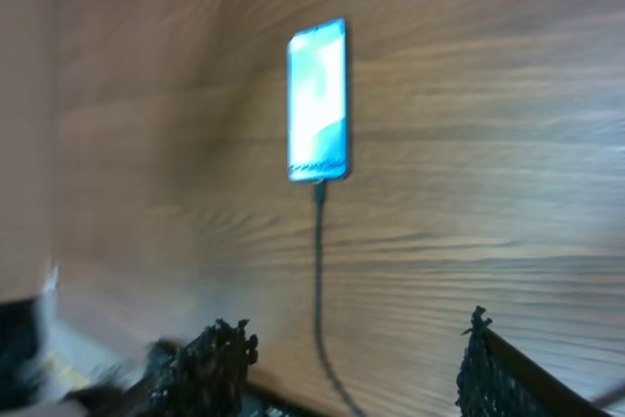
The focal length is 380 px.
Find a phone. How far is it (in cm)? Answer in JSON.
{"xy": [317, 45], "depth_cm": 38.2}
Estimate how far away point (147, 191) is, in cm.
58.5
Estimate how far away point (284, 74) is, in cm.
42.3
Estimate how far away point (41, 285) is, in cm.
76.4
